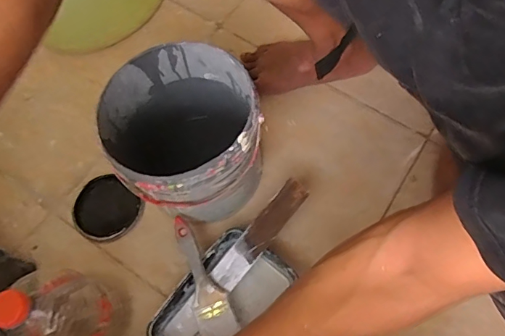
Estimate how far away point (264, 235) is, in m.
0.559
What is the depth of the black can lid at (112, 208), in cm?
63.2
